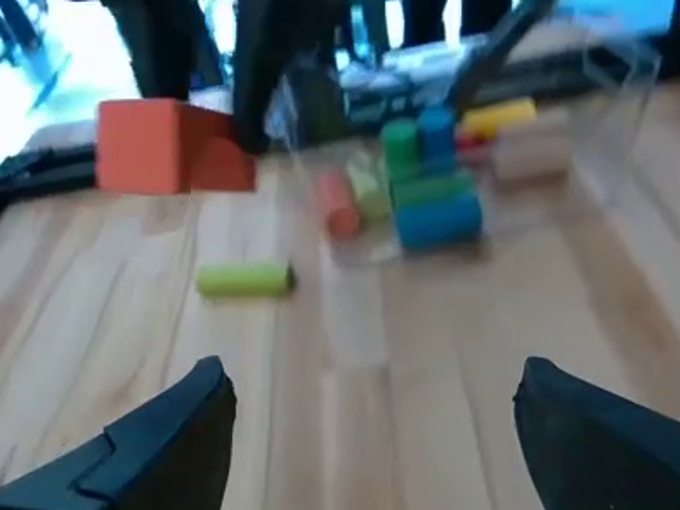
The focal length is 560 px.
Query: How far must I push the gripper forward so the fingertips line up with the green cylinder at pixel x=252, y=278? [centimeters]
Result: Around 32.0 centimeters.
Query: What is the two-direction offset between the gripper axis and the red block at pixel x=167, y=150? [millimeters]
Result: Left: 59 millimeters / up: 37 millimeters.
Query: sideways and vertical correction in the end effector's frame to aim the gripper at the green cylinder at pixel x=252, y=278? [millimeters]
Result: Left: 65 millimeters / down: 85 millimeters.
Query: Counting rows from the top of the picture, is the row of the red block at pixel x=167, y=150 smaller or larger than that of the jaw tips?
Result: Smaller.
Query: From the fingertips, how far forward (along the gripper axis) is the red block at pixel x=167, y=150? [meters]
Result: Around 0.087 meters.
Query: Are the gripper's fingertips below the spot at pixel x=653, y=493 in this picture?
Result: No.
